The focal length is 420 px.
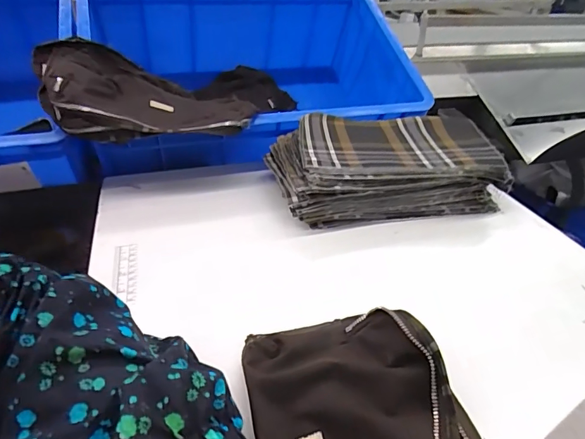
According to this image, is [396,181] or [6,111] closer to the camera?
[396,181]

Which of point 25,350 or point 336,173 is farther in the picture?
point 336,173

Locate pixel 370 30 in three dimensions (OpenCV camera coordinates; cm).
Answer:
(14.8, -35.8, 79.2)

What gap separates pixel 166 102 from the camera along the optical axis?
1.992 feet

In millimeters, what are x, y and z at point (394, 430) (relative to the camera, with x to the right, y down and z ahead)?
(63, 131, 260)

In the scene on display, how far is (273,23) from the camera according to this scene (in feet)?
2.74

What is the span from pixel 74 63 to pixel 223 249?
0.32m

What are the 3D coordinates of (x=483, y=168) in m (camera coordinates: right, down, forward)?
(0.234, -0.062, 0.513)

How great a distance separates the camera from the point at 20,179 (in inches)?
20.96

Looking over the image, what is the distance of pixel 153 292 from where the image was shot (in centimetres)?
48.6

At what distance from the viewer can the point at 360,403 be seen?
0.28 meters

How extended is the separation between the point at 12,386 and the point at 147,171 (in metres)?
0.41

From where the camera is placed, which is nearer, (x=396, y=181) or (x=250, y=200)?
(x=396, y=181)

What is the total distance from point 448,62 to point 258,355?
989 mm

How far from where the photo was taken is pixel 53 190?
578 millimetres

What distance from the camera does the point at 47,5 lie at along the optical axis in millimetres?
665

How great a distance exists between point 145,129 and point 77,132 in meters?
0.08

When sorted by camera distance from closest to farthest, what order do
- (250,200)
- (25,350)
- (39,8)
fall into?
1. (25,350)
2. (250,200)
3. (39,8)

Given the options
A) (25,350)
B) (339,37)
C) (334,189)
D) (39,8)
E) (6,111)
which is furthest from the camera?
(339,37)

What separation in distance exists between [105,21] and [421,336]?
764mm

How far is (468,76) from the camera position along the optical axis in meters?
1.04

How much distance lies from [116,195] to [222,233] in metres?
0.16

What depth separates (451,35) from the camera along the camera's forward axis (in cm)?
110.3
